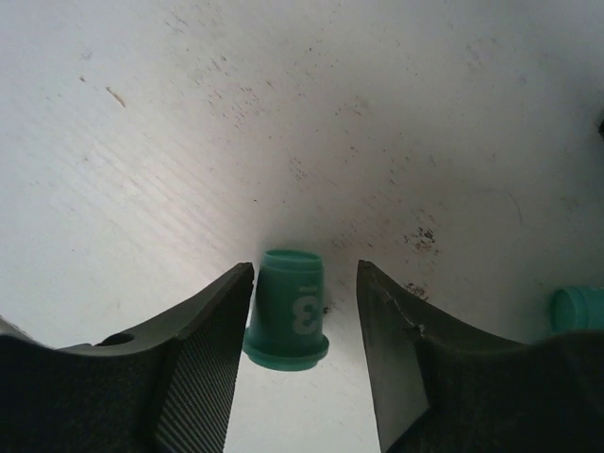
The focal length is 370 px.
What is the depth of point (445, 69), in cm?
14.1
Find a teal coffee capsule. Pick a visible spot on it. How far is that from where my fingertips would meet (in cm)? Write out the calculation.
Where the fingertips would meet: at (290, 273), depth: about 14.9 cm
Teal coffee capsule: at (288, 312), depth: about 13.6 cm
Forward = object depth - fingertip depth = 13.6 - 14.9 = -1.3 cm
Right of the fingertips: about 0.0 cm
Down from the fingertips: about 1.3 cm
Straight-line distance = sqrt(forward^2 + right^2 + down^2) = sqrt((-1.3)^2 + 0.0^2 + 1.3^2) = 1.8 cm
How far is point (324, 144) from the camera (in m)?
0.149
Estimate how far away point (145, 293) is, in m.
0.167
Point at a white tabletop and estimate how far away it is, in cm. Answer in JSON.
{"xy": [283, 122], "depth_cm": 14.7}
